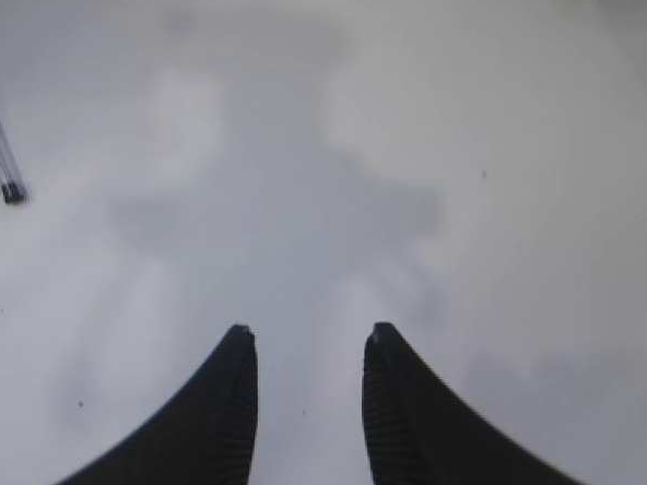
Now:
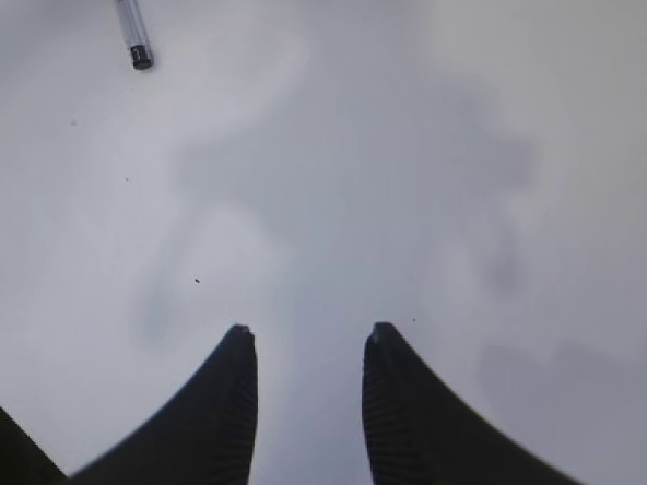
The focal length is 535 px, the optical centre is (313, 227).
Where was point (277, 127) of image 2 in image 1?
[154, 245]
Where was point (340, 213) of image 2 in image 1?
[223, 321]
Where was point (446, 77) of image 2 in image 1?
[309, 186]
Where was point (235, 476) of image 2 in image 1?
on the gripper
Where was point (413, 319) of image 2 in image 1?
[303, 417]
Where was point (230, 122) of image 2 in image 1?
[107, 246]
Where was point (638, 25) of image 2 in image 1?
[466, 129]
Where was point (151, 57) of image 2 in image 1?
[23, 191]
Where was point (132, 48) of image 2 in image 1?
[3, 185]
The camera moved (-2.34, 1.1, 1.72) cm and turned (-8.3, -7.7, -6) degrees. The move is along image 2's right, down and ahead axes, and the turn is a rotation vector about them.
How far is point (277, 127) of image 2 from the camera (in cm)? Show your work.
In image 1: (154, 245)
Lens distortion: small
With the camera's turn undone = (154, 245) rotated by (8.3, 7.7, 6) degrees = (232, 155)
Parallax in x = 232 − 277 = -45 px
Pixels from centre = 232 − 313 = -81 px
Depth = (focal length × move right − pixels from centre × move ahead) ÷ parallax = (535 × (-2.34) − (-81) × 1.72) ÷ (-45) = (-1251.9 − (-139.32)) ÷ (-45) = -1112.58 ÷ (-45) = 24.7 cm
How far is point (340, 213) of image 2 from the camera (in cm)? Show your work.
In image 1: (223, 321)
Lens distortion: small
With the camera's turn undone = (223, 321) rotated by (8.3, 7.7, 6) degrees = (291, 236)
Parallax in x = 291 − 340 = -49 px
Pixels from centre = 291 − 313 = -22 px
Depth = (focal length × move right − pixels from centre × move ahead) ÷ parallax = (535 × (-2.34) − (-22) × 1.72) ÷ (-49) = (-1251.9 − (-37.84)) ÷ (-49) = -1214.06 ÷ (-49) = 24.8 cm
